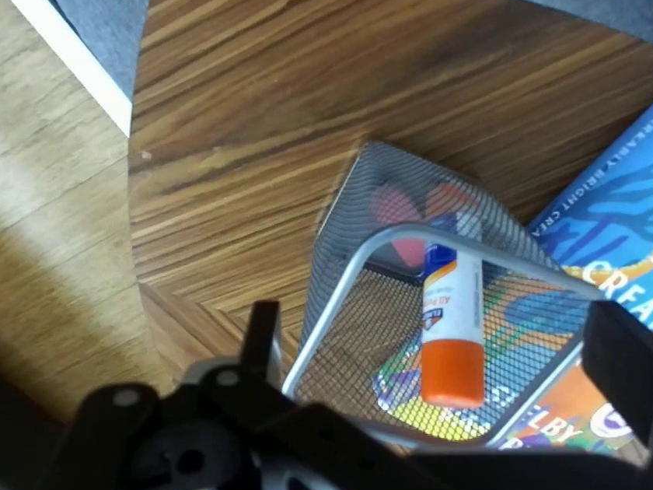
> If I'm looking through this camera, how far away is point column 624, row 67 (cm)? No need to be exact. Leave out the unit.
27
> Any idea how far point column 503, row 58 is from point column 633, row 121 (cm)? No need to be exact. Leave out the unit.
8
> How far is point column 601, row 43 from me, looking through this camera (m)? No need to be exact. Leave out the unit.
0.26
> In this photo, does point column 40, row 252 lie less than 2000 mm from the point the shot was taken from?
yes
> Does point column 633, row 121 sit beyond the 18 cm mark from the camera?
yes
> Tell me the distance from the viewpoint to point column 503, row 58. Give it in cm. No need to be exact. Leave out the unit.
26
